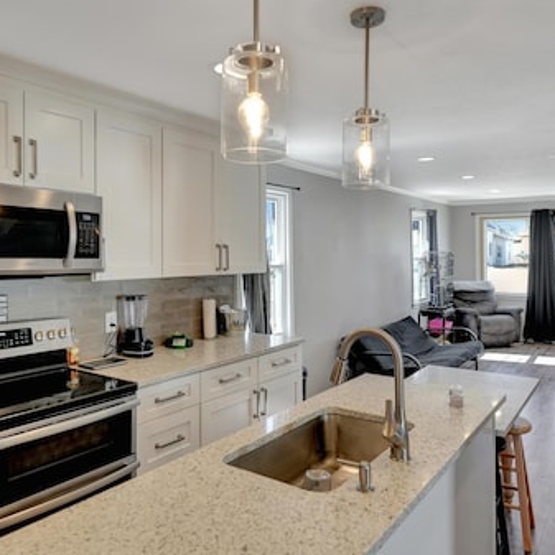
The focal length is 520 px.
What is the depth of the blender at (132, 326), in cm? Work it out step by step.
Edge pixels: (135, 294), (134, 357)
Actual size ≈ 37.6 cm
Size in pixels = √((135 - 134)² + (357 - 294)²) = 63 px
Depth = focal length × actual size / size in pixels = 520 × 37.6 / 63 = 310.3 cm
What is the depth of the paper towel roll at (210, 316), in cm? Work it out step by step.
Edge pixels: (208, 298), (210, 339)
Actual size ≈ 28.6 cm
Size in pixels = √((210 - 208)² + (339 - 298)²) = 41 px
Depth = focal length × actual size / size in pixels = 520 × 28.6 / 41 = 362.7 cm
